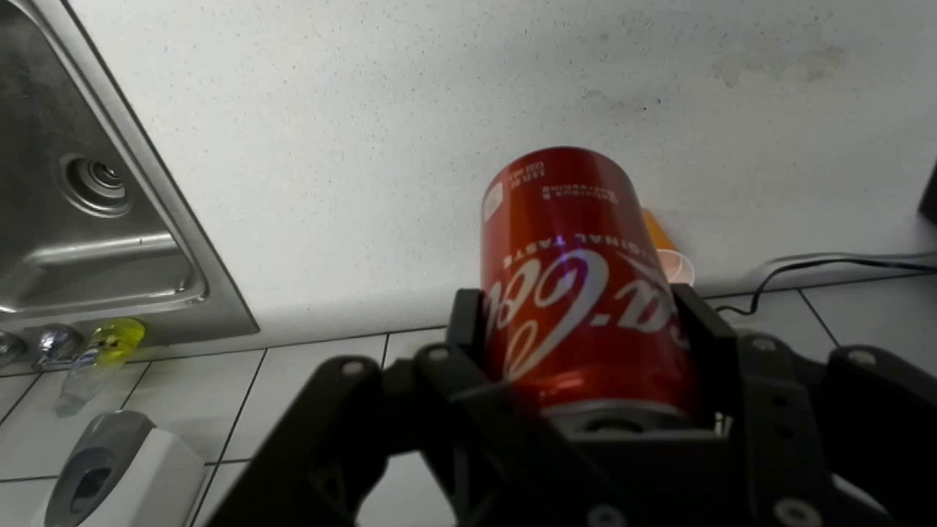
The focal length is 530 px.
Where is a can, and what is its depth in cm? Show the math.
Location: (568, 219)
Edges: (484, 315), (665, 276)
Span in pixels = sqrt((665 - 484)**2 + (315 - 276)**2) = 185 px
Actual span ~ 5.1 cm
Depth = focal length * actual span / span in pixels = 530 * 5.1 / 185 = 14.6 cm
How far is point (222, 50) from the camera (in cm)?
57.1
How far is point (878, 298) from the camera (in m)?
0.75
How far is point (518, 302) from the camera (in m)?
0.14
